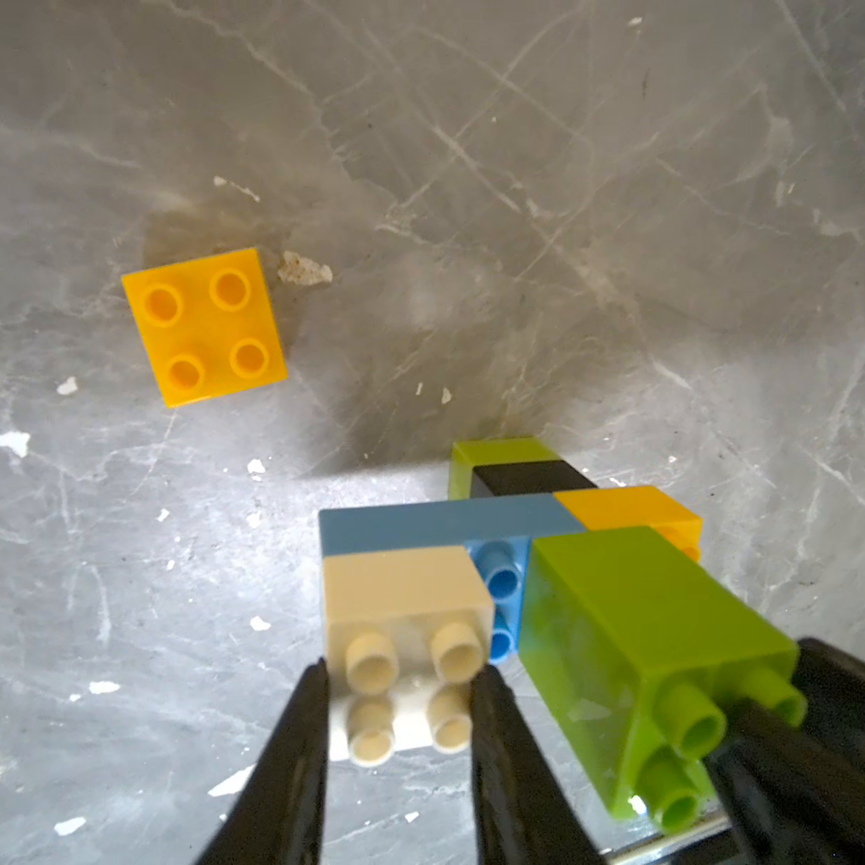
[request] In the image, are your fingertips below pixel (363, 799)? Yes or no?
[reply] No
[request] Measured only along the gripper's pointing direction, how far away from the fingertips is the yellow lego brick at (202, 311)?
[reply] 54 millimetres
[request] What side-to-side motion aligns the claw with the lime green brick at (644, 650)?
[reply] Right 42 millimetres
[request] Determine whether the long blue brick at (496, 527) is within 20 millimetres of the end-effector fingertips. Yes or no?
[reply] No
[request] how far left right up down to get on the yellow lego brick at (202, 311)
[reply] Left 46 millimetres, up 58 millimetres
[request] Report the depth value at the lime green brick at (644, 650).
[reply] 80 millimetres
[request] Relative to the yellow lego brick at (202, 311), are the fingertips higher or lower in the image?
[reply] Lower
